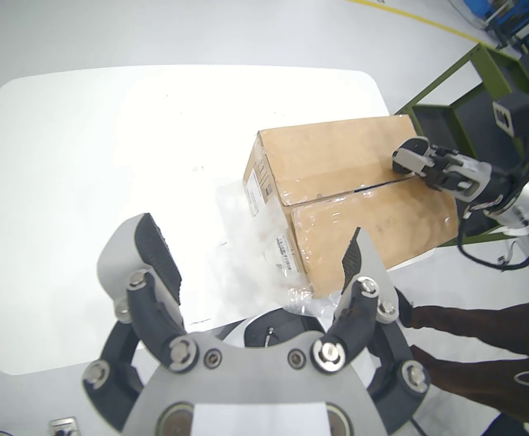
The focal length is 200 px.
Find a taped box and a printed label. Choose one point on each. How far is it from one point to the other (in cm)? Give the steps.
Taped box: at (329, 176), depth ≈ 29.0 cm
Printed label: at (254, 194), depth ≈ 36.7 cm
Offset in the image plane ≈ 11.3 cm
Depth offset = 36.7 − 29.0 = 7.7 cm
Straight-line distance = √(offset in the image plane² + depth offset²) = √(11.3² + 7.7²) = 13.7 cm
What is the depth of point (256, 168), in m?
0.32
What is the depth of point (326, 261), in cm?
25.4
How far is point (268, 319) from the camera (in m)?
0.72
